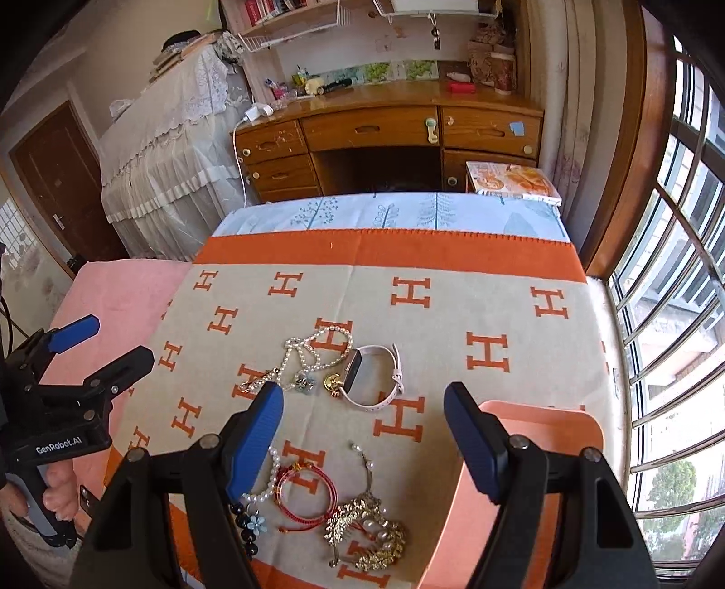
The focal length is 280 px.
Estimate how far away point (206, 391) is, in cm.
30.3
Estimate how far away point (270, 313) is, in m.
0.35
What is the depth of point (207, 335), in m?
0.35
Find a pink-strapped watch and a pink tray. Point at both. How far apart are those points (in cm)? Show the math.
Pink-strapped watch: pixel (338, 385), depth ≈ 27.3 cm
Pink tray: pixel (557, 430), depth ≈ 19.7 cm
Difference in the image plane ≈ 21.2 cm
Depth difference = 27.3 − 19.7 = 7.6 cm
Straight-line distance = √(difference in the image plane² + depth difference²) = √(21.2² + 7.6²) = 22.5 cm
